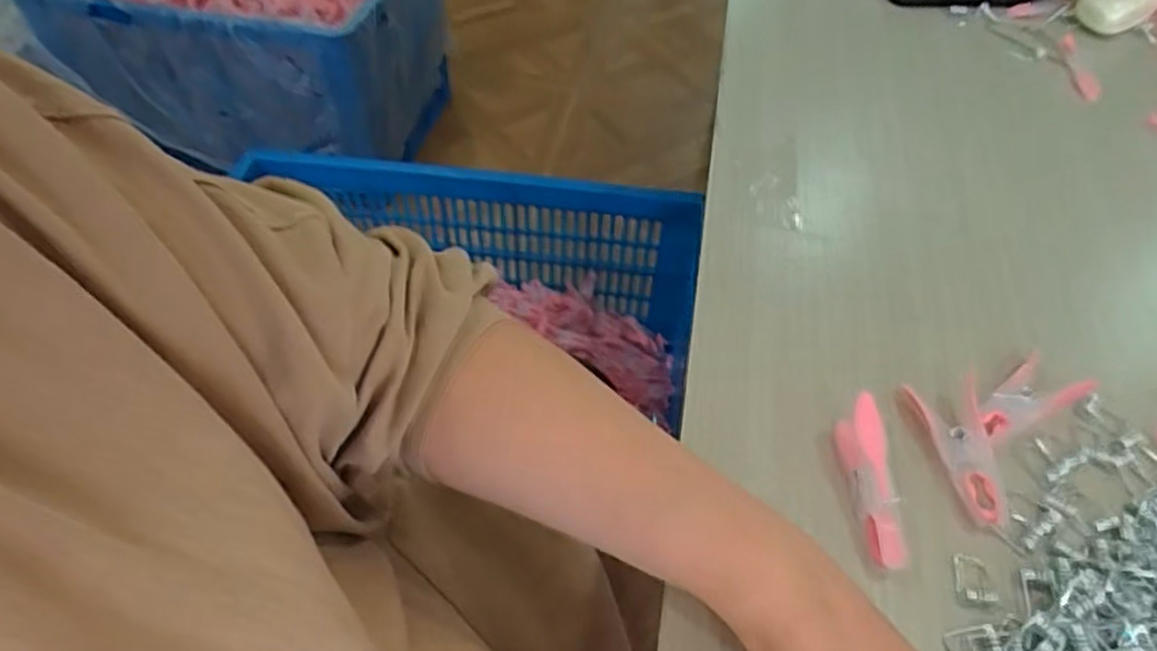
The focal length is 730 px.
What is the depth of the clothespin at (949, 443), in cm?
37.5
